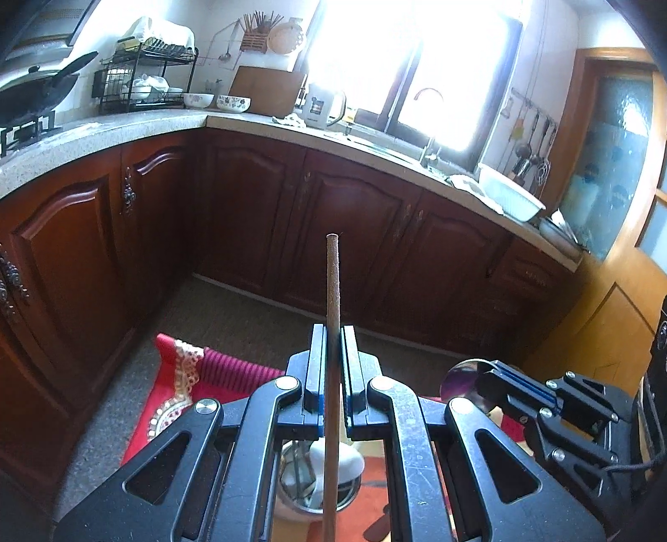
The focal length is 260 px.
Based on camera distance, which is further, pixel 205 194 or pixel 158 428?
pixel 205 194

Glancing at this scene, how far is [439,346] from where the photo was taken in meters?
1.190

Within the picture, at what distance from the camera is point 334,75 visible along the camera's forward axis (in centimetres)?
113.7

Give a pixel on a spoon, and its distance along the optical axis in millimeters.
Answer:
(462, 382), 128 millimeters

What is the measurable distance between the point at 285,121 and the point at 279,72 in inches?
21.08

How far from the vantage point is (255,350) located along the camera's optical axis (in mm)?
954

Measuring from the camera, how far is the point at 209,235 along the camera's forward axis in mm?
996

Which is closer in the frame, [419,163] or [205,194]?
[205,194]

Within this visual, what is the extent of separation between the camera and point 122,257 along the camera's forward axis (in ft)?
1.859

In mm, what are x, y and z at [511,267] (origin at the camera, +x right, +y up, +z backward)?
(734, 16, -886)

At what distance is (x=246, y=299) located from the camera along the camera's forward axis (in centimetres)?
115.8

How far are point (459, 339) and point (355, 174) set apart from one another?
92.4cm

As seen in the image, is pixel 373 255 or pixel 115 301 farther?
pixel 373 255

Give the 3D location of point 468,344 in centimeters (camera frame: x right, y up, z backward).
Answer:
(69.1, -37.2, -115.7)

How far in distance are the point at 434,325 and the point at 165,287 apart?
1.185 meters

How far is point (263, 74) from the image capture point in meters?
1.046

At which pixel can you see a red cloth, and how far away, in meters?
(217, 372), 0.312 meters

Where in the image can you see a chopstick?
[333,292]

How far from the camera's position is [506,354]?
3.821 ft

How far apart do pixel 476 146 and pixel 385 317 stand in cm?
108.4
